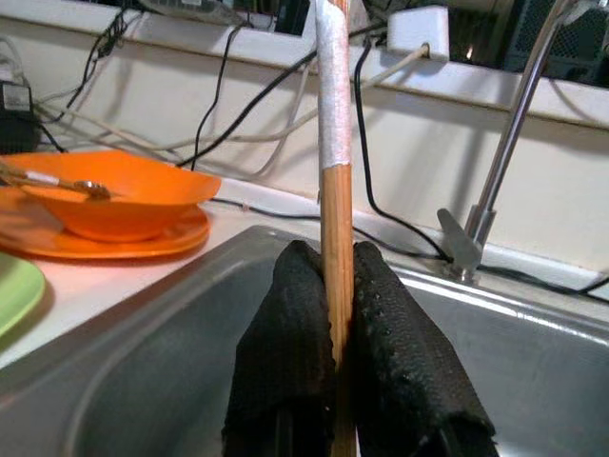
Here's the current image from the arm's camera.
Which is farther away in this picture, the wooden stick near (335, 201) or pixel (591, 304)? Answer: pixel (591, 304)
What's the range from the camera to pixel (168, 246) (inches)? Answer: 13.8 in
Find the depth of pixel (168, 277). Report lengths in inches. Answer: 12.7 in
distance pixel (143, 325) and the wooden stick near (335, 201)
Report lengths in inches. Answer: 8.9 in
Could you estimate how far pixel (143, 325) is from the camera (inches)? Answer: 10.1 in
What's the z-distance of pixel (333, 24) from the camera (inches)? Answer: 3.4 in
